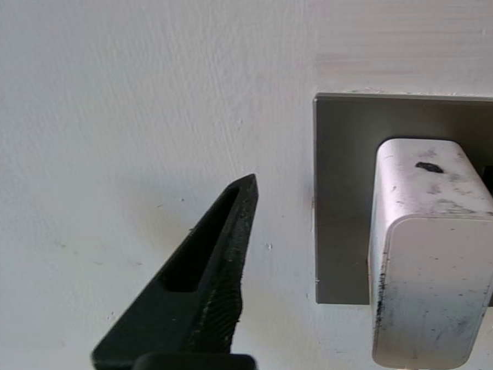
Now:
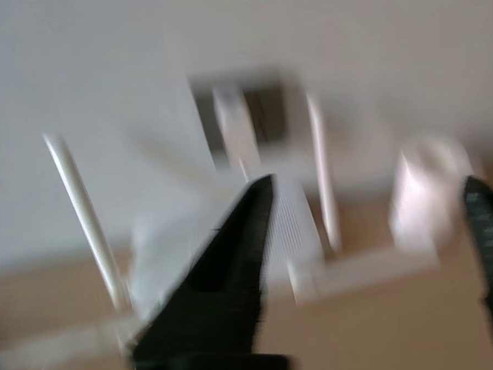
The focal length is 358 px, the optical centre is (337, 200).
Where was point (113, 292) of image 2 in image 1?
out of view
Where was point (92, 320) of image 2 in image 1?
out of view
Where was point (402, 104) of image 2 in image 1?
out of view
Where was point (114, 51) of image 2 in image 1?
out of view
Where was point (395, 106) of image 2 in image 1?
out of view
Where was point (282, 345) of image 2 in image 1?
out of view
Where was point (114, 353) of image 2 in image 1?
out of view
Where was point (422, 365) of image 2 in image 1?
out of view
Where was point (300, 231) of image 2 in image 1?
out of view
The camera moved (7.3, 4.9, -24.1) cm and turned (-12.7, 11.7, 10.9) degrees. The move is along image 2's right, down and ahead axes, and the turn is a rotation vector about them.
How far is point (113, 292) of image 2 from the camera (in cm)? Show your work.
Match in image 1: out of view, so can't triangulate
Estimated depth ≈ 39.1 cm
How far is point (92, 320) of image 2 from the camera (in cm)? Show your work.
Match in image 1: out of view, so can't triangulate
Estimated depth ≈ 37.5 cm
